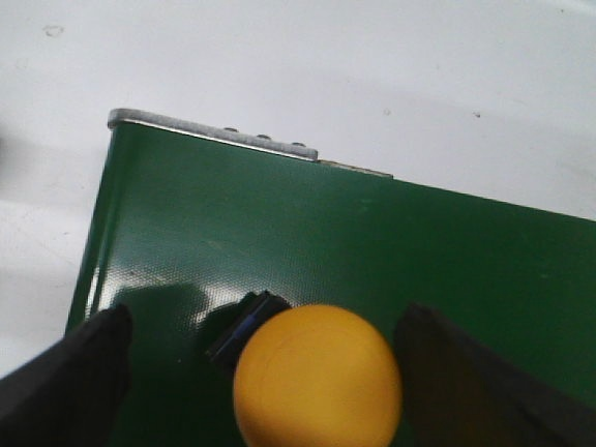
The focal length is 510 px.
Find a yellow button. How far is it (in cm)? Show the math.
Position in the image: (317, 383)
Opposite edges: (234, 395), (400, 395)
Size in the image = 400 − 234 = 166 px
True size ≈ 3.7 cm
Distance from the camera = focal length × true size ÷ size in the image = 510 × 3.7 ÷ 166 = 11.4 cm
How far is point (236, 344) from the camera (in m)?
0.164
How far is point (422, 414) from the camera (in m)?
0.102
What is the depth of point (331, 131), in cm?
28.1
